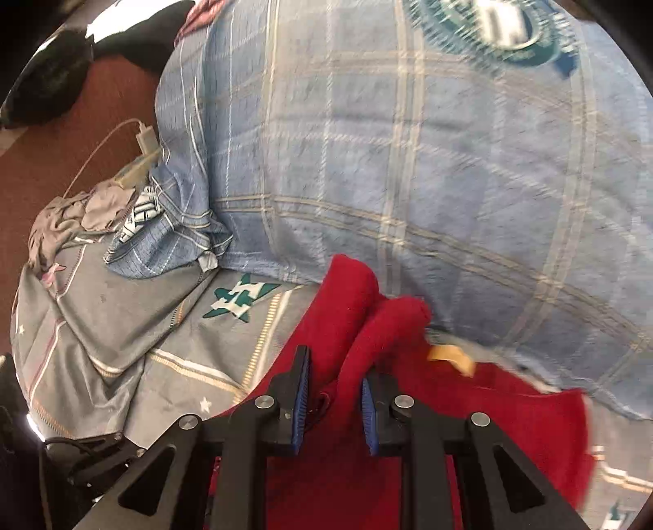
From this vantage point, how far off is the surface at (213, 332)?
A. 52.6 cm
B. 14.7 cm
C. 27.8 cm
C

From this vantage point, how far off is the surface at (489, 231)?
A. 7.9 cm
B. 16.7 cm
B

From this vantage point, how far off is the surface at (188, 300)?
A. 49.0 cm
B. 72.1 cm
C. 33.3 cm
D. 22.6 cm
C

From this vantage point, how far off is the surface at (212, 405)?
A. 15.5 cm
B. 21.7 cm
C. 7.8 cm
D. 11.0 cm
B

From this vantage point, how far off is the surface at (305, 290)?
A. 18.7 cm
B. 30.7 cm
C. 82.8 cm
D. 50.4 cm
B

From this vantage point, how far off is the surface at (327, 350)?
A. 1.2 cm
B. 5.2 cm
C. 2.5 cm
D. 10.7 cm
D

